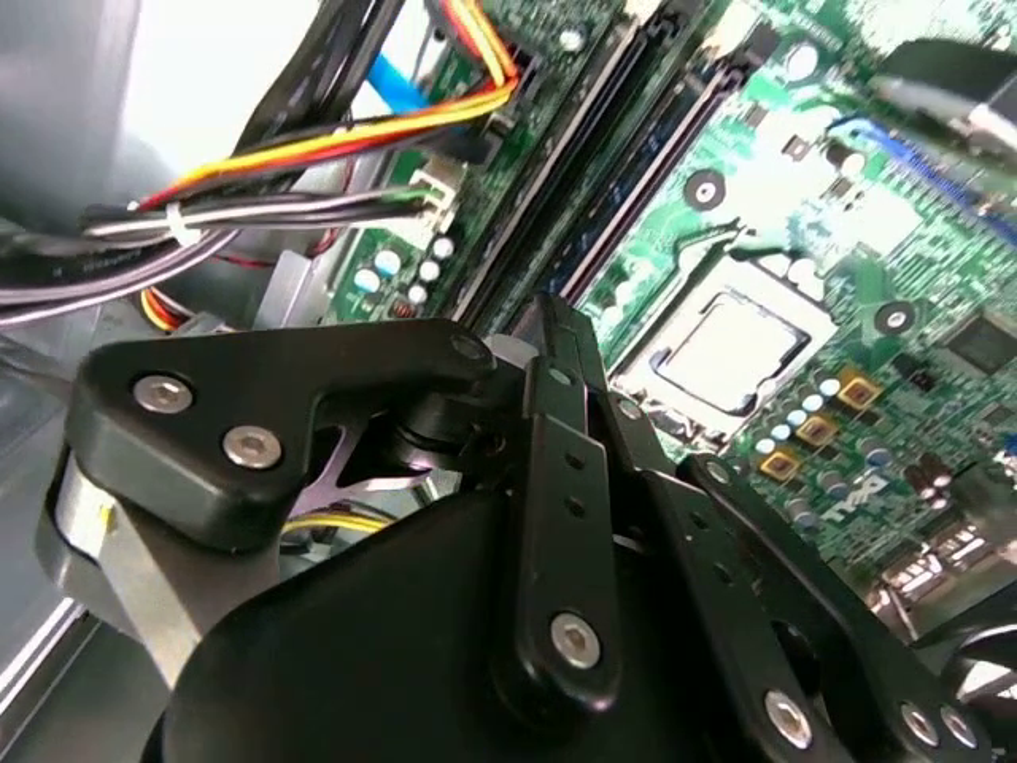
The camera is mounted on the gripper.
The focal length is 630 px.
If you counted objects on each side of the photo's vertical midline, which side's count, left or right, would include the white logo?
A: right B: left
A
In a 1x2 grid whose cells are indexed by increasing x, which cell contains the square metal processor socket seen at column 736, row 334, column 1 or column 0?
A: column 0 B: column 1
B
